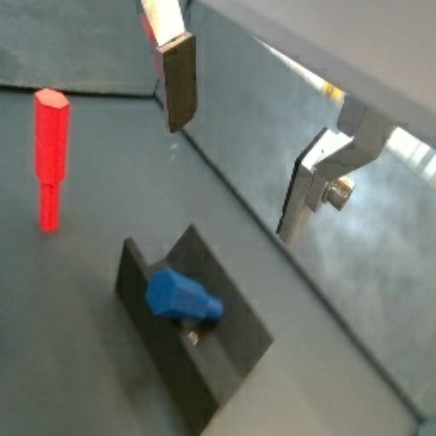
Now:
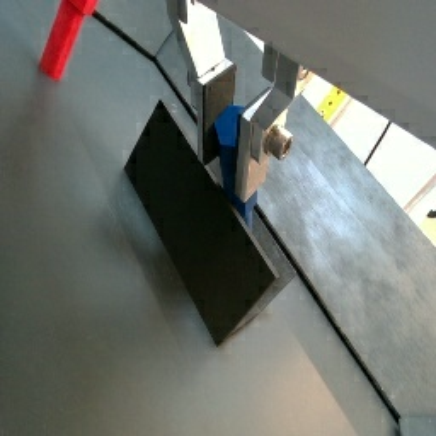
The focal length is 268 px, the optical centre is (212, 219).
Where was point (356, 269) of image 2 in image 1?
[372, 269]
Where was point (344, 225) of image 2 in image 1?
[358, 222]
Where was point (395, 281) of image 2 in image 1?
[419, 272]
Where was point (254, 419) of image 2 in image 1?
out of view
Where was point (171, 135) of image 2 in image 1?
[139, 271]
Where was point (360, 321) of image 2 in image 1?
[378, 324]
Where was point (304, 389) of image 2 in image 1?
out of view
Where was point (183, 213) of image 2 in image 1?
[158, 334]
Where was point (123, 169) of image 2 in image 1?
[116, 290]
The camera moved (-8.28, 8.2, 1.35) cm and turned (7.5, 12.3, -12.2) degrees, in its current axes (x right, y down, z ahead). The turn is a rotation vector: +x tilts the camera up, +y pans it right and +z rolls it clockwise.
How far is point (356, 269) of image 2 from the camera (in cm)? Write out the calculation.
In image 1: (372, 269)
Lens distortion: small, but non-square pixels can throw off triangulation
Estimated depth ≈ 36.5 cm
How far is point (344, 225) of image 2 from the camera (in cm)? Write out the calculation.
In image 1: (358, 222)
Lens distortion: small
Corrected for the turn = (358, 222) rotated by (-7.5, -12.3, 12.2) degrees = (285, 278)
Parallax in x = 285 − 344 = -59 px
Pixels from centre = 285 − 212 = 73 px
Depth = (focal length × move right − pixels from centre × move ahead) ÷ parallax = (268 × (-8.28) − 73 × 1.35) ÷ (-59) = (-2219.04 − 98.55) ÷ (-59) = -2317.59 ÷ (-59) = 39.3 cm
